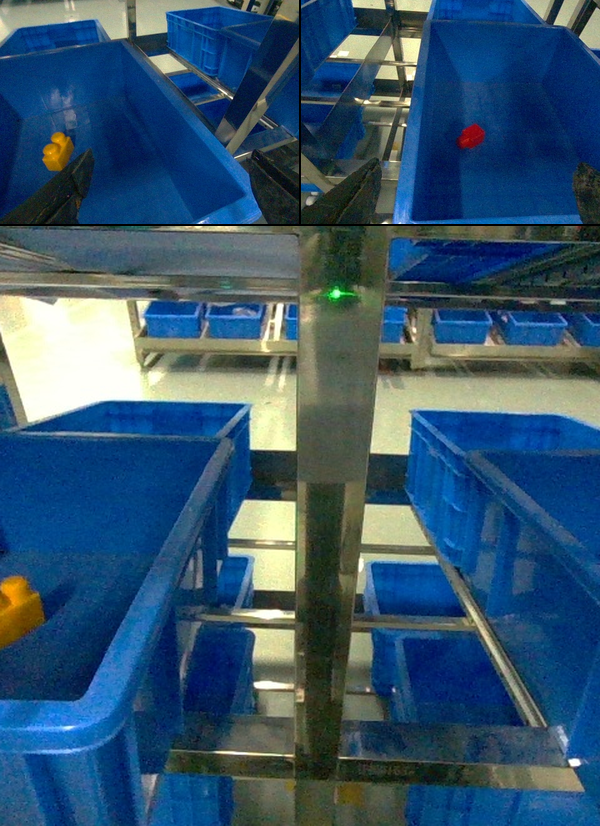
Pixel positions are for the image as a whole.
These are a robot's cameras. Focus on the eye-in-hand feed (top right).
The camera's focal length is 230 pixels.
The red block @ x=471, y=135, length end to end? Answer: Roughly 6.4 cm at its longest.
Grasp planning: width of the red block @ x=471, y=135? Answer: About 4.4 cm, judging by the image.
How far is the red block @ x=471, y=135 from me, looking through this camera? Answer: Roughly 46.7 cm from the viewpoint.
